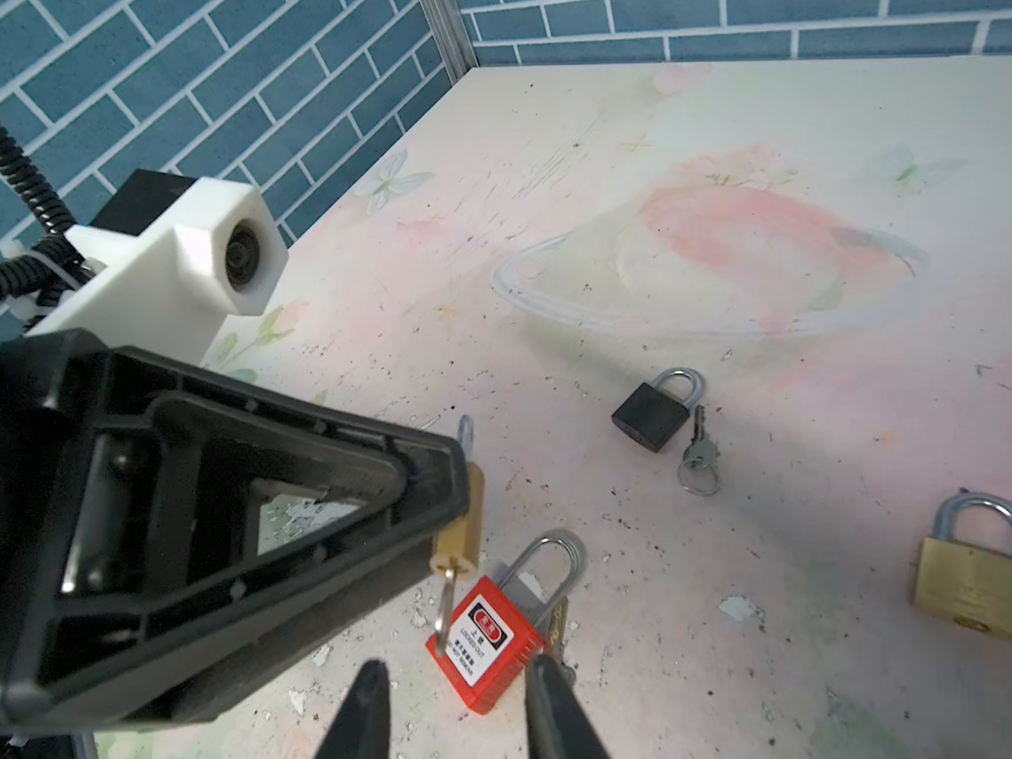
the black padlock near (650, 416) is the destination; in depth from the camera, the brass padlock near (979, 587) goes farther
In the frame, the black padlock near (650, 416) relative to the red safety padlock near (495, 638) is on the right.
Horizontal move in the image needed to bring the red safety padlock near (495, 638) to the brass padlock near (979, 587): right.
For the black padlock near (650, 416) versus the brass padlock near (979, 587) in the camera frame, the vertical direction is up.
